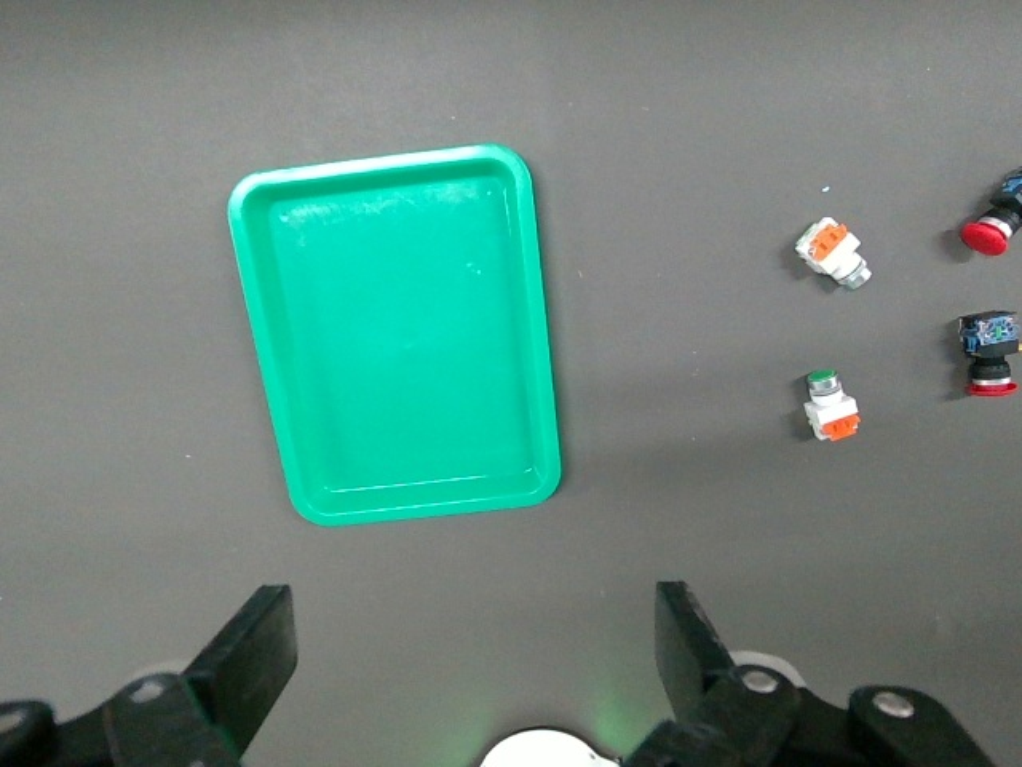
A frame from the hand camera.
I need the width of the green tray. ~26.2 centimetres.
